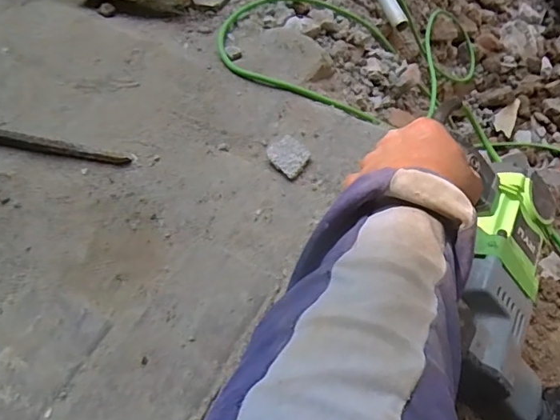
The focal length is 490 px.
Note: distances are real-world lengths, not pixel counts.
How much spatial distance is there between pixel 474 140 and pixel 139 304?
0.752 m

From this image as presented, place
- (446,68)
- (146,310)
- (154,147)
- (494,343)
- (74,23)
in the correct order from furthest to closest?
(446,68) → (74,23) → (154,147) → (146,310) → (494,343)

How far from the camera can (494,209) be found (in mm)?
460

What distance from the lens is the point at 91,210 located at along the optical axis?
0.533 meters

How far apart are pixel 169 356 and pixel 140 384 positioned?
3.1cm

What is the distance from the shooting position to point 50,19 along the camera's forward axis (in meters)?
0.707

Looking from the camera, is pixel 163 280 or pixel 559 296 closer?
pixel 163 280

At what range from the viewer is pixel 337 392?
16.6 centimetres

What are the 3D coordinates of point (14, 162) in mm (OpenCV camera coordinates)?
(-285, -52, 579)

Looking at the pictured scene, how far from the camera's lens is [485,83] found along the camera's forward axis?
39.30 inches

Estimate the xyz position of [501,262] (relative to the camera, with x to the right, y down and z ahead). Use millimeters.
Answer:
(202, 47, 423)

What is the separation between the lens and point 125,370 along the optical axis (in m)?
0.436

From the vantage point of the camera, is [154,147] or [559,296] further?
[559,296]

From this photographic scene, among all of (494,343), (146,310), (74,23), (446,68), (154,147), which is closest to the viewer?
(494,343)

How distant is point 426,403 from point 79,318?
0.376 metres

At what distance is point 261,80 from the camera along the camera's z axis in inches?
24.20

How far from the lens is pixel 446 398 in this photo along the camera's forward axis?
0.178 metres

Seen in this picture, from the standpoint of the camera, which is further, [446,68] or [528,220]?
[446,68]

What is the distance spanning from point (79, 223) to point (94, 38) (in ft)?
0.955

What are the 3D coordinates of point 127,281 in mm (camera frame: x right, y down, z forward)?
(-141, 67, 485)

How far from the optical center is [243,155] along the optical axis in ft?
1.846

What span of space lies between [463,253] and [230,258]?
10.83 inches
